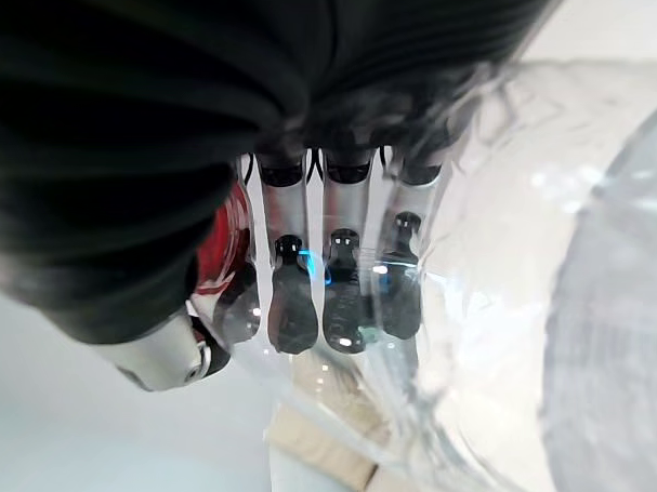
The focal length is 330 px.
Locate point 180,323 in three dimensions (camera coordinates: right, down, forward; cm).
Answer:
(-4.0, 2.1, 8.5)

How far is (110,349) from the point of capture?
0.247 feet

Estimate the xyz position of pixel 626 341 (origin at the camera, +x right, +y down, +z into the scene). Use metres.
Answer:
(0.225, 0.072, 0.245)

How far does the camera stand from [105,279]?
60 mm

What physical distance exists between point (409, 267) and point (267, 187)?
0.065m

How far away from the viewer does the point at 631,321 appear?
25.0 centimetres

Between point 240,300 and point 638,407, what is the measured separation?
26.5cm

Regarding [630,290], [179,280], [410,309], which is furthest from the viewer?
[630,290]

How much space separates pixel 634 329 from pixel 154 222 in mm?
330

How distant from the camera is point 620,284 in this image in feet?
0.871

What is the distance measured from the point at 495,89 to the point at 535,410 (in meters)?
0.268

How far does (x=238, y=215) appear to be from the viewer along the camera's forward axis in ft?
0.339

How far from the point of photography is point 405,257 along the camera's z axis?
0.139 meters

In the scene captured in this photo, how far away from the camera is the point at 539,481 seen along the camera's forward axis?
0.225m

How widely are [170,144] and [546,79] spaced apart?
0.361 m

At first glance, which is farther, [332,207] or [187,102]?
[332,207]

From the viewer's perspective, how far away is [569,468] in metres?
0.215

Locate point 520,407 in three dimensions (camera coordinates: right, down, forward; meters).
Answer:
(0.156, 0.132, 0.262)

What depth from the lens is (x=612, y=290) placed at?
0.267 meters

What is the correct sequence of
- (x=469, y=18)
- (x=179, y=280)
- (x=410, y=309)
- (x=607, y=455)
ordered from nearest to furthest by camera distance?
(x=469, y=18)
(x=179, y=280)
(x=410, y=309)
(x=607, y=455)

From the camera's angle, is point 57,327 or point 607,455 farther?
point 607,455

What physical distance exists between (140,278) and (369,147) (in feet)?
0.244
